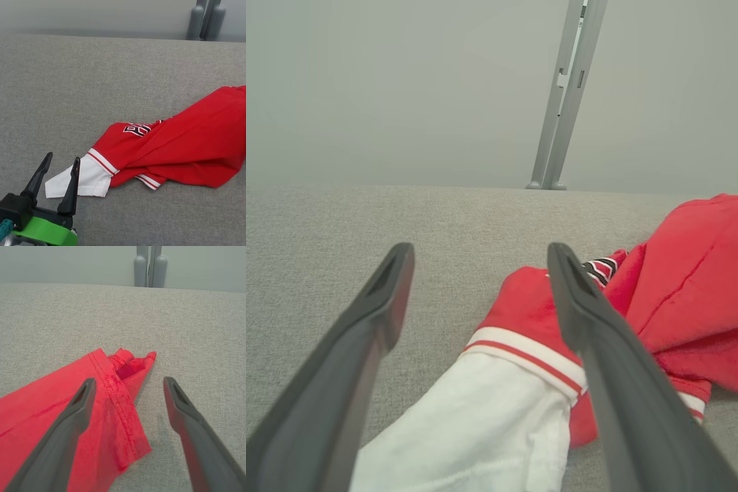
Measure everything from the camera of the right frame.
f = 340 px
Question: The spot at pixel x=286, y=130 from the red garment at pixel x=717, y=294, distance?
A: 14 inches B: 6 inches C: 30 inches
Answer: C

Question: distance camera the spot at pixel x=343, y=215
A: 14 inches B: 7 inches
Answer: A

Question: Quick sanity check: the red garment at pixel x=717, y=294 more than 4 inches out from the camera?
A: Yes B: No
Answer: A

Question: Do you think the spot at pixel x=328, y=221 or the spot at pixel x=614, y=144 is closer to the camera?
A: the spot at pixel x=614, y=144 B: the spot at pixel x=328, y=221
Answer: B

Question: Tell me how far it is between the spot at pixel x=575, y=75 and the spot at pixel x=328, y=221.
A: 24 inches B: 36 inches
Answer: A

